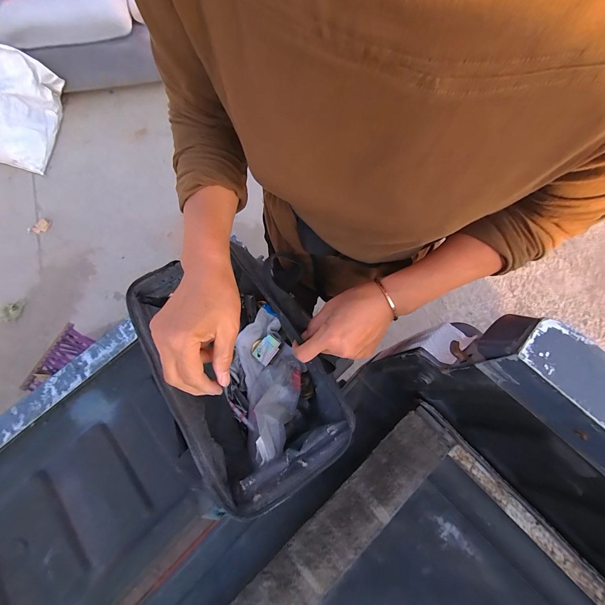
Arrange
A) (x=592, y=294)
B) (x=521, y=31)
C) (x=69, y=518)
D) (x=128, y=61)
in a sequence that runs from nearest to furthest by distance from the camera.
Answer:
1. (x=521, y=31)
2. (x=69, y=518)
3. (x=592, y=294)
4. (x=128, y=61)

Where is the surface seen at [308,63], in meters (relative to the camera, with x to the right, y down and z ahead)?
(0.003, -0.143, 0.165)

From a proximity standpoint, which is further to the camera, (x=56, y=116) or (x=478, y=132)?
(x=56, y=116)

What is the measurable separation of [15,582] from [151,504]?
0.675 ft

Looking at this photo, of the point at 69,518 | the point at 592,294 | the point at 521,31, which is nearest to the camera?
the point at 521,31

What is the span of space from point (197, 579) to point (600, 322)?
1.909 metres

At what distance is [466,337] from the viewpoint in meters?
0.314

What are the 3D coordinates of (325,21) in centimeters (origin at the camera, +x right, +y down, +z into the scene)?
(1.2, -14.4, 14.2)

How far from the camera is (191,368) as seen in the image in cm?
26.1

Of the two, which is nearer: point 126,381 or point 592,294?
point 126,381

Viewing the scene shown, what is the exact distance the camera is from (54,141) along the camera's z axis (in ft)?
5.468

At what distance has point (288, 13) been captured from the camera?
0.149 metres

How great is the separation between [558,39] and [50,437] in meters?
0.763

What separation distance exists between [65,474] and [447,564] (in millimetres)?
645

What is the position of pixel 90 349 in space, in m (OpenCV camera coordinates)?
(-0.402, 0.089, 0.522)

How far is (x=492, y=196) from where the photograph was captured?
0.701ft

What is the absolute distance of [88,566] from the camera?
411mm

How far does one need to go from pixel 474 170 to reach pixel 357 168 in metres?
0.081

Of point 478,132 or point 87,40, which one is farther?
point 87,40

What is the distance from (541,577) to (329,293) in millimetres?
552

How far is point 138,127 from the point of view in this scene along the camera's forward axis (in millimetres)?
1693

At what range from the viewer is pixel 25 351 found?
130.2 centimetres

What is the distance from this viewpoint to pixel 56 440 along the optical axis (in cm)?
48.8
